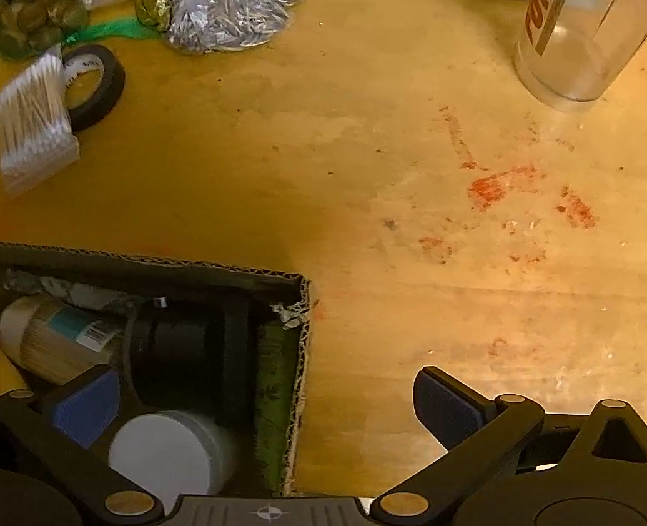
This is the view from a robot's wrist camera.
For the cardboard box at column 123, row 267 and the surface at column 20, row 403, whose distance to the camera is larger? the cardboard box at column 123, row 267
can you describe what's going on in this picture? a gripper is held over a light wooden surface with reddish stains on it, and a cardboard box with various items inside sits at the lower left. a roll of black tape, a clear bag of cotton swabs and some shiny silvery stuff are near the top left. a clear container stands at the top right.
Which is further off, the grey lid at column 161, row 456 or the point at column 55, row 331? the point at column 55, row 331
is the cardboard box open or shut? it's open at the top.
